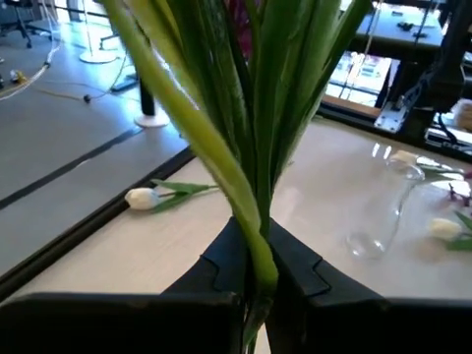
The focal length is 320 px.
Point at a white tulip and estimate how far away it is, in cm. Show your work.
Pixel: (141, 197)
Opposite edges: (125, 199), (159, 199)
Span in the image = 159 - 125 = 34 px
Physical span ≈ 5.1 cm
Depth = focal length * physical span / span in the image = 320 * 5.1 / 34 = 48.0 cm
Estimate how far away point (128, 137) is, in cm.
211.6
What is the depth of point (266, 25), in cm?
7.6
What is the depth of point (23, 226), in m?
1.491
